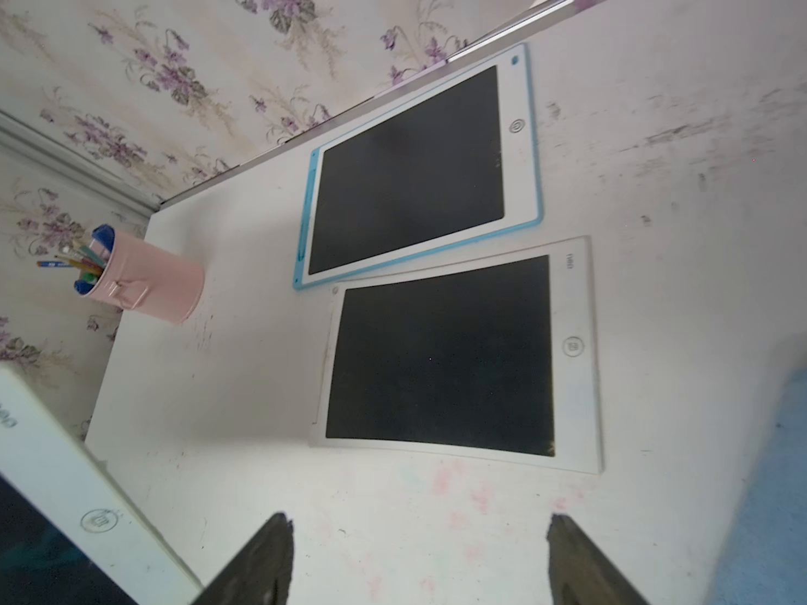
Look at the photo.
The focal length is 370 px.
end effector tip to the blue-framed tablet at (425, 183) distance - 33cm.
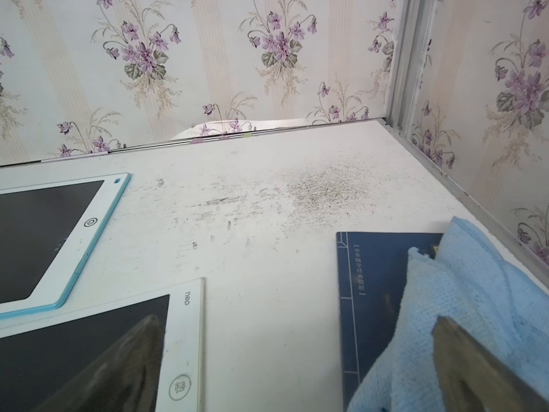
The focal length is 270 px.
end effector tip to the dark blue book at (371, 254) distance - 17cm.
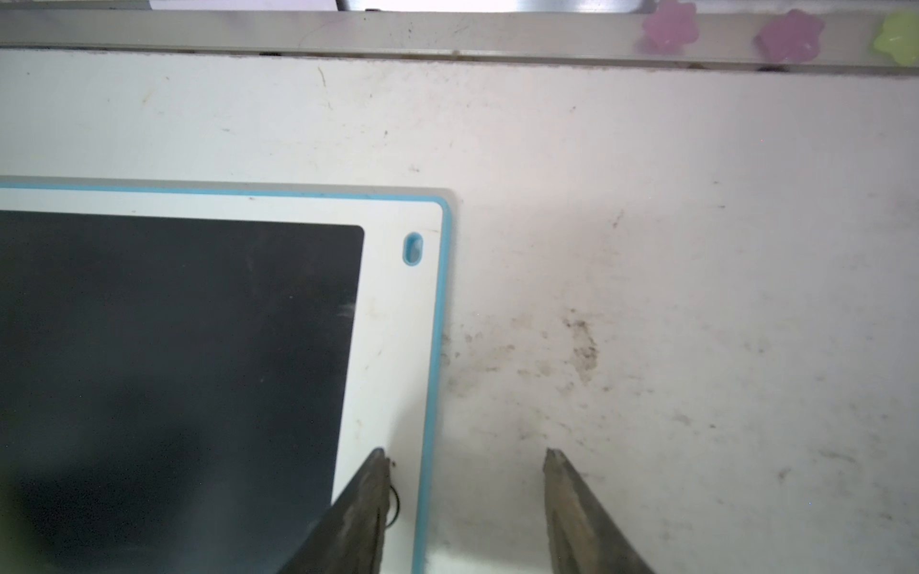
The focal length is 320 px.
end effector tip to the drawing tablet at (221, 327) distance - 9cm.
